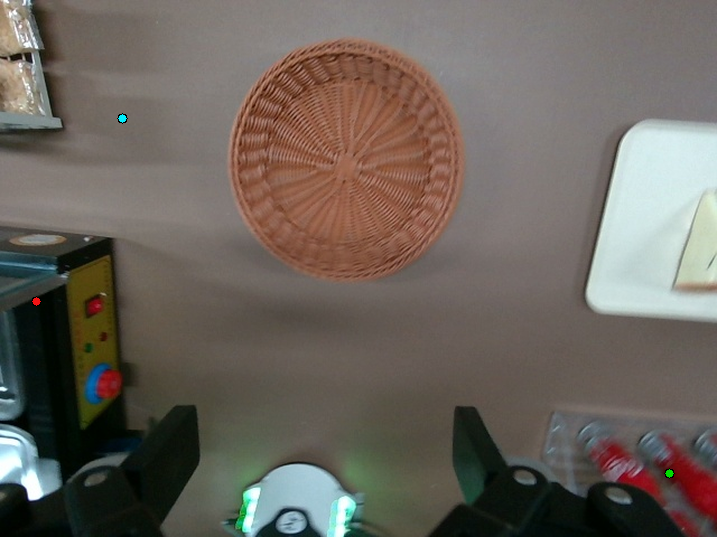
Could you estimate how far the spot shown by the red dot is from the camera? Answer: 0.519 metres
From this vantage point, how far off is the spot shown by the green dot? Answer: 0.640 metres
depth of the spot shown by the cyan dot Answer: 0.588 metres
